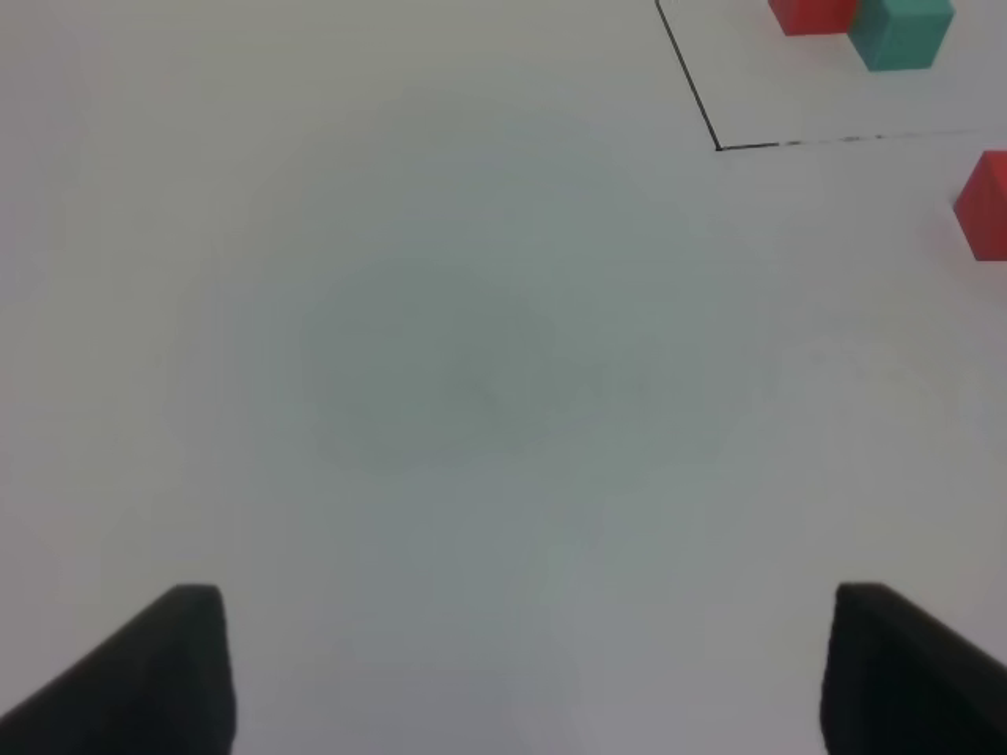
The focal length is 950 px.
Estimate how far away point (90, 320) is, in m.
0.43
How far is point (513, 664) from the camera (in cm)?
34.3
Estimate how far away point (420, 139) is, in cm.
51.9
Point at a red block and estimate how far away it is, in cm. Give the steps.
Position in the image: (981, 208)
Edges: (981, 158), (981, 260)
Apparent size = 260 - 158 = 102 px
Real size ~ 5.0 cm
Distance from the camera = focal length * real size / apparent size = 950 * 5.0 / 102 = 46.6 cm
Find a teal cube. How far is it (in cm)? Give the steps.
Position in the image: (897, 35)
Edges: (848, 35), (944, 35)
Apparent size = 944 - 848 = 96 px
Real size ~ 5.4 cm
Distance from the camera = focal length * real size / apparent size = 950 * 5.4 / 96 = 53.4 cm
